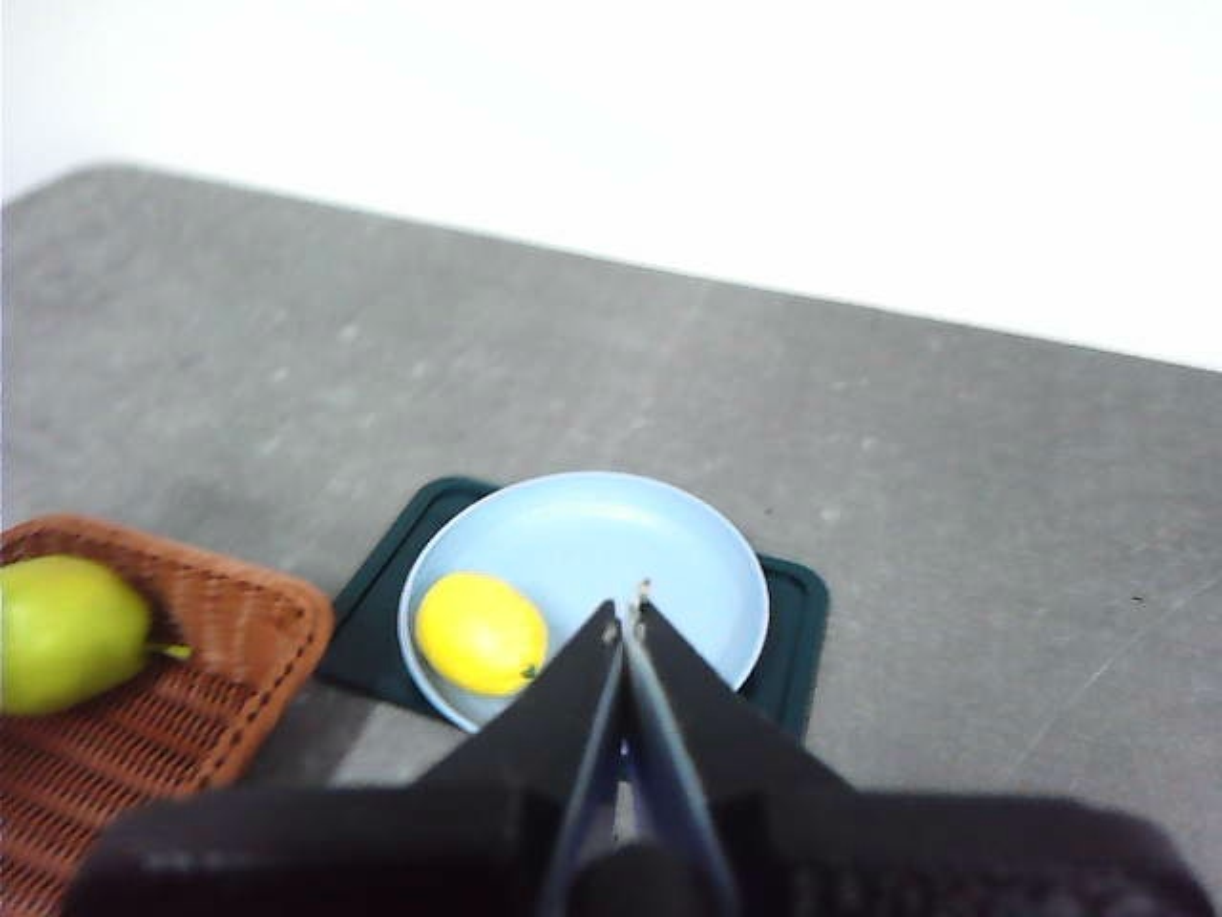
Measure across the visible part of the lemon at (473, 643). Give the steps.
Real span ≈ 5.4 cm
Opposite edges: (449, 681), (511, 587)
Span in the image = √((511 − 449)² + (681 − 587)²) = 113 px
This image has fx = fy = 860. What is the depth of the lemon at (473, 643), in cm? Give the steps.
Distance = focal length × real span ÷ span in the image = 860 × 5.4 ÷ 113 = 41.1 cm
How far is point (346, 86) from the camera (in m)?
0.80
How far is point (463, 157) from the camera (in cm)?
80.4
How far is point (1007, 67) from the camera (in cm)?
62.2
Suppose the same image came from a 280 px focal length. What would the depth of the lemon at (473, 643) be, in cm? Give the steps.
Distance = focal length × real span ÷ span in the image = 280 × 5.4 ÷ 113 = 13.4 cm
